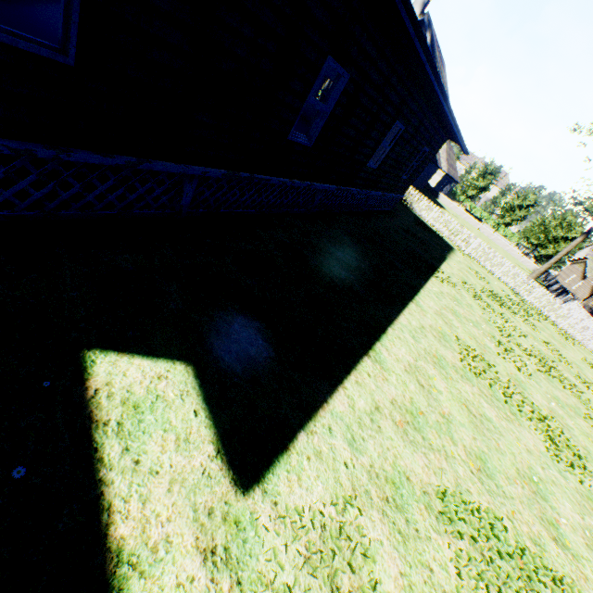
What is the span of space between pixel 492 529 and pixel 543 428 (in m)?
4.52

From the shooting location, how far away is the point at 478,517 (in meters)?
4.25

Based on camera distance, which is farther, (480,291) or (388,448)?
(480,291)

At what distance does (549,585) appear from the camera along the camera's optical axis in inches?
159

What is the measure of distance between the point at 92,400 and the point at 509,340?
13.0 metres

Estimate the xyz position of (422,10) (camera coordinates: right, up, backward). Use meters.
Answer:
(10.18, 23.02, -23.88)

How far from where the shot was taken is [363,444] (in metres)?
4.12

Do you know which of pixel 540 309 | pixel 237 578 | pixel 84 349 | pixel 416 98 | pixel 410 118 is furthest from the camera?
pixel 540 309

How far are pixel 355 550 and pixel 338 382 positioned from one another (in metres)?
2.10

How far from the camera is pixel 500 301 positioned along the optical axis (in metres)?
15.4

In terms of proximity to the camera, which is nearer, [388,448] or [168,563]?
[168,563]

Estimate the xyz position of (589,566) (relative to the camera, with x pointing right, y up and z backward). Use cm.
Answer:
(468, -431, -473)

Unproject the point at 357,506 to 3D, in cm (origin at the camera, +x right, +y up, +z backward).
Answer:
(70, -241, -341)

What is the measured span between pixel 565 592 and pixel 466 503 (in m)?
1.71

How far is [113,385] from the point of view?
299cm

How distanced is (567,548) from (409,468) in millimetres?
3210

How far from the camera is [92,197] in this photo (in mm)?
4289

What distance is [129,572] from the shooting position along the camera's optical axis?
216 cm

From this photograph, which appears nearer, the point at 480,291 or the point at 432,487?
the point at 432,487

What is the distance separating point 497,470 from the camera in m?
5.26

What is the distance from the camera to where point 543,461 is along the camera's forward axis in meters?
6.29

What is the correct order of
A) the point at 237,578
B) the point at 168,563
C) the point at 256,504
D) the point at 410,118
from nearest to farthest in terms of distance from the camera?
the point at 168,563 < the point at 237,578 < the point at 256,504 < the point at 410,118

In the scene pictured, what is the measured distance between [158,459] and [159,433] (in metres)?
0.24
